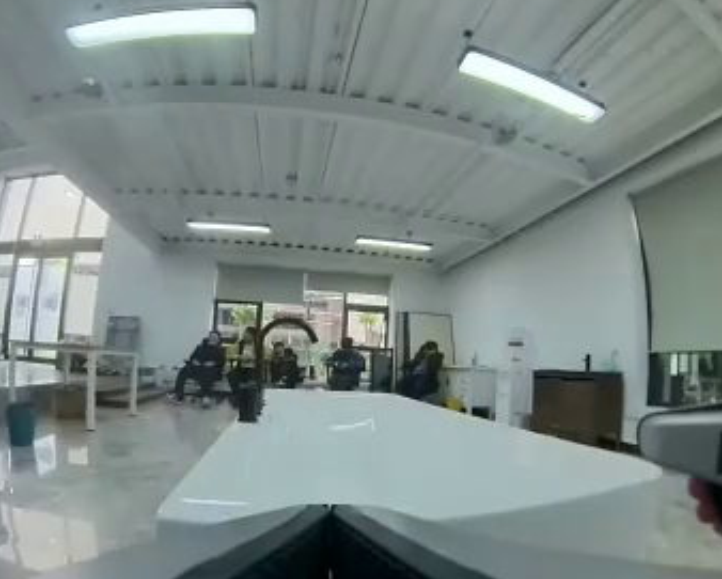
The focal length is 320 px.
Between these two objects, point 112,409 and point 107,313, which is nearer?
point 112,409

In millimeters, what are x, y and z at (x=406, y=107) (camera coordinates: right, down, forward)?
(440, -1681, 2876)

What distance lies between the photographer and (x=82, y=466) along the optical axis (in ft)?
4.705

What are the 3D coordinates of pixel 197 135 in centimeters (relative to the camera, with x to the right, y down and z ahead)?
(-171.8, -173.1, 316.5)

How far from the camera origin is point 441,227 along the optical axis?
16.798 ft

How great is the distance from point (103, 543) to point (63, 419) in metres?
2.596

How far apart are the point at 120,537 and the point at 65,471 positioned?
951mm

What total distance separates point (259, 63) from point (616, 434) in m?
4.842

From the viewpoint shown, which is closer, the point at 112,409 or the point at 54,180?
the point at 112,409

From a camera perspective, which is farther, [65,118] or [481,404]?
[481,404]

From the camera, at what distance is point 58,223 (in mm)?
5298

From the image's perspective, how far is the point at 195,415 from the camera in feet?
11.483

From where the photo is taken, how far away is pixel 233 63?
232.7cm

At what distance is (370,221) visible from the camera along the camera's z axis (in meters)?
4.939

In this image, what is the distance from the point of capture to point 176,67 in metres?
2.256

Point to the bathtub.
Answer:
(387, 458)

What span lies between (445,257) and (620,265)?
328.0 cm

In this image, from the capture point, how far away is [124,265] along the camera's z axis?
5088 mm
